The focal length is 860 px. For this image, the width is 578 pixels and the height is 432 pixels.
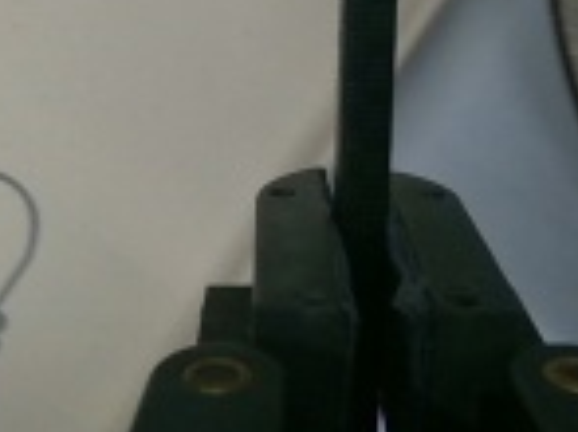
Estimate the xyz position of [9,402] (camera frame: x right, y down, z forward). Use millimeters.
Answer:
(-56, 37, 172)

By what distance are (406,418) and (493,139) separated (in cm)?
10.3

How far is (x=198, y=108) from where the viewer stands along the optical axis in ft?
0.565

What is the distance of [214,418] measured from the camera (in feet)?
0.216

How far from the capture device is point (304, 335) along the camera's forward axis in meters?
0.077

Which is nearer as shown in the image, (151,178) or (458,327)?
(458,327)

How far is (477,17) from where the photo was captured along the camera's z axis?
0.173 meters

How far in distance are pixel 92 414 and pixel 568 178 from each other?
0.107 meters

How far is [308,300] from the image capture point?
3.09 inches

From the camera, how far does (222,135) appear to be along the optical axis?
0.172 metres

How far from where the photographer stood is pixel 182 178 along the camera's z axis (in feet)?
0.565

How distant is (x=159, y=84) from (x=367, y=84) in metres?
0.094

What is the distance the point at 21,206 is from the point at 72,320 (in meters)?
0.025

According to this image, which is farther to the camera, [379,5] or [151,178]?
[151,178]

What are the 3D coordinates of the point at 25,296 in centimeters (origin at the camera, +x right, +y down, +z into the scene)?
(-5.3, 1.6, 17.2)

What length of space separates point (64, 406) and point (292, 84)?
79 mm

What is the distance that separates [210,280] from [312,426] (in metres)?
0.096

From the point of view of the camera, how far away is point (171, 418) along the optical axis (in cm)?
6.6

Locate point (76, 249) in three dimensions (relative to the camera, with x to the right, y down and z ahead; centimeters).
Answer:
(-4.3, 0.7, 17.2)

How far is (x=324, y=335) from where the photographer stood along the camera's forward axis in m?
0.077
